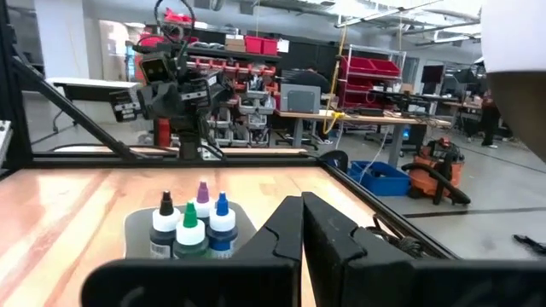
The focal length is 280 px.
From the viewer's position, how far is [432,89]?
3.942 m

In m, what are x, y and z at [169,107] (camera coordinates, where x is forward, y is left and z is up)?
(0.505, 0.192, 0.086)

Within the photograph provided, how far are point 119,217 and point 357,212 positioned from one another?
429 mm

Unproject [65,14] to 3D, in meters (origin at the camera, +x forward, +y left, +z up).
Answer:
(3.958, 3.019, 2.025)

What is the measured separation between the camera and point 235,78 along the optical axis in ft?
7.252

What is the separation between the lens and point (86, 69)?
13.669ft

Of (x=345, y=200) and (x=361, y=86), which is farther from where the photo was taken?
(x=361, y=86)

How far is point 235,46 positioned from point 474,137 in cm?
525.9

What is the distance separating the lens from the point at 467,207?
2.568 metres

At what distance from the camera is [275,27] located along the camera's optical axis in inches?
187.73

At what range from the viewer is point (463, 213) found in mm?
2442

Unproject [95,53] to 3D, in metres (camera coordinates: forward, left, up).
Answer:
(4.179, 2.732, 1.552)

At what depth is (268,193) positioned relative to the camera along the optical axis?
1.961ft

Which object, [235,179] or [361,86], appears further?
[361,86]

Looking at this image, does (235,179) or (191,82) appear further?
(235,179)

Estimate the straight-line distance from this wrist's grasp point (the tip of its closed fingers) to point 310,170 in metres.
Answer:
0.650

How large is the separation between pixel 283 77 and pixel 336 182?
1.910 meters

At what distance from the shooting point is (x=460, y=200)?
2612mm

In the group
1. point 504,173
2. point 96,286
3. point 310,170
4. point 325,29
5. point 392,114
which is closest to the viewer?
point 96,286

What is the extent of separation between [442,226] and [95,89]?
3.705 metres

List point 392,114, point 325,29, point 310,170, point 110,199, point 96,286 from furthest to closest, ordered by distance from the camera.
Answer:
1. point 325,29
2. point 392,114
3. point 310,170
4. point 110,199
5. point 96,286

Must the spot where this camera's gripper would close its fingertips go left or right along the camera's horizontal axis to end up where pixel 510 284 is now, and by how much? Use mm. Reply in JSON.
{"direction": "right", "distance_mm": 19}

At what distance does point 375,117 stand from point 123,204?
2.522m

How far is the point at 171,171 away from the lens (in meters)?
0.662

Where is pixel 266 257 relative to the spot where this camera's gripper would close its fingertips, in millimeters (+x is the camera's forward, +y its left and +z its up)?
(-51, 12, -3)

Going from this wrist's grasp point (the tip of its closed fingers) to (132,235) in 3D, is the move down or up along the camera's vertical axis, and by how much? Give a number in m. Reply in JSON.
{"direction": "down", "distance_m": 0.072}

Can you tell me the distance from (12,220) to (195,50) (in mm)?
1912
